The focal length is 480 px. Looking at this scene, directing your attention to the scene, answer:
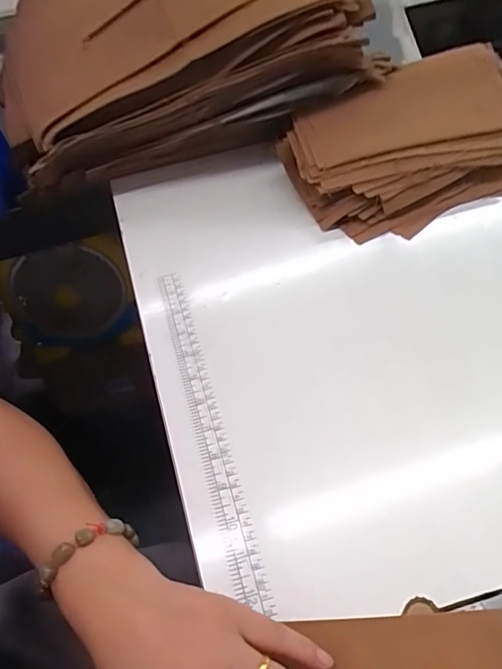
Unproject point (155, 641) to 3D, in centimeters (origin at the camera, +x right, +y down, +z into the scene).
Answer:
(-5.2, 16.5, 23.9)

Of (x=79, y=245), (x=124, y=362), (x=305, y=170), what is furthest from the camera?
(x=124, y=362)

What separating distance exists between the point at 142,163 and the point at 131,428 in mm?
555

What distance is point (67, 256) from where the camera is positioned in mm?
789

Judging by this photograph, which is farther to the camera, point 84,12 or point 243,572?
point 84,12

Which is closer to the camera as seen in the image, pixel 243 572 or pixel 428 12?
pixel 243 572

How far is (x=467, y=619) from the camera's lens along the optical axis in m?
0.271

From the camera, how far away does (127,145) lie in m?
0.527

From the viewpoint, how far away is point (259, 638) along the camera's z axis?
9.77 inches

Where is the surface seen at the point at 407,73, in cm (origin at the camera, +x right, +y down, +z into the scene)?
(16.0, -26.2, 54.1)

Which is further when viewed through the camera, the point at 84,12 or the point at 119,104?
the point at 84,12

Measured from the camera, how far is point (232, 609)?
256mm

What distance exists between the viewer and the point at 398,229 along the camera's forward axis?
0.497 meters

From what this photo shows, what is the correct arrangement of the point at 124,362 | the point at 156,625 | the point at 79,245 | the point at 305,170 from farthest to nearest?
the point at 124,362 → the point at 79,245 → the point at 305,170 → the point at 156,625

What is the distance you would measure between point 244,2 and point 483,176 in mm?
286

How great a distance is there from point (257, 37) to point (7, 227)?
34.4cm

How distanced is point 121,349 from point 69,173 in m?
0.435

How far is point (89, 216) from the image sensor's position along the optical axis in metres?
0.603

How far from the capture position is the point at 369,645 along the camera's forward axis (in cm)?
26.7

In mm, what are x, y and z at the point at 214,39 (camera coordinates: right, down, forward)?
(-36, -282, 518)

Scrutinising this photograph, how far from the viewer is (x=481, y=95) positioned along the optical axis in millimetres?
529

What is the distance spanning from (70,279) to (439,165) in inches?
23.01

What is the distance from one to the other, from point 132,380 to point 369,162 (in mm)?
610
